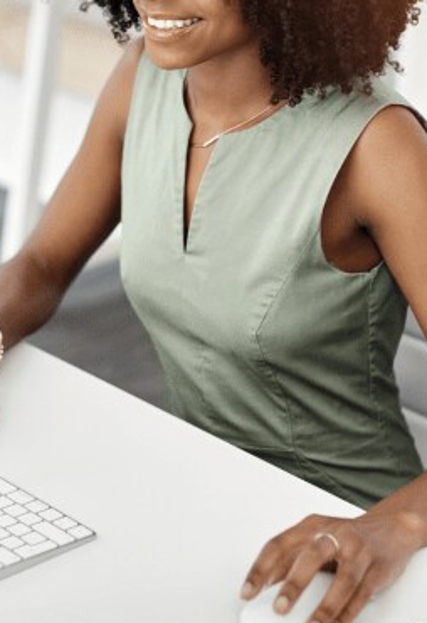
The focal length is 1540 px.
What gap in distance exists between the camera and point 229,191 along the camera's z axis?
149 centimetres

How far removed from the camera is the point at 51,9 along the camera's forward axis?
113 inches

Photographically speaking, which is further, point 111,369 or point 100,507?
point 111,369

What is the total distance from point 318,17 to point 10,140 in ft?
7.65

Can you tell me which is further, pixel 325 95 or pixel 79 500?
pixel 325 95

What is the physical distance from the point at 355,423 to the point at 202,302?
0.63 ft

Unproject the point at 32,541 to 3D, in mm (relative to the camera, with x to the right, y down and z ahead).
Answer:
(-135, 171, 1150)

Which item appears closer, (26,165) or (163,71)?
(163,71)

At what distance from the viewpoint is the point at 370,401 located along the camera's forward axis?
151 centimetres

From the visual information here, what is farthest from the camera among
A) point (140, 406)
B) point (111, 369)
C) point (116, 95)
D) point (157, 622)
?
point (111, 369)

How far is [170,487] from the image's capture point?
4.06 ft

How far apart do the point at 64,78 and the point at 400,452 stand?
2000 millimetres

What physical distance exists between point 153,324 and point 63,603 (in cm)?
52

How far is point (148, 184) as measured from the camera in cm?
155

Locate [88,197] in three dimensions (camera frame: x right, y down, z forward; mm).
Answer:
(-134, -122, 1642)

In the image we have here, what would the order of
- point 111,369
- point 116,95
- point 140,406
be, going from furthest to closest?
1. point 111,369
2. point 116,95
3. point 140,406

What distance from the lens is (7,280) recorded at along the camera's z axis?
62.1 inches

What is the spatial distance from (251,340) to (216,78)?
0.26 metres

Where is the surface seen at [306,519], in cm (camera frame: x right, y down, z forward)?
(7, 15, 112)

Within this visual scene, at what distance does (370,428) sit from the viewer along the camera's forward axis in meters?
1.52

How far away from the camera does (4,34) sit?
11.4 ft

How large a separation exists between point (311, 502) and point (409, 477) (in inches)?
13.2

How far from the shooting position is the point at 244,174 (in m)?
1.48
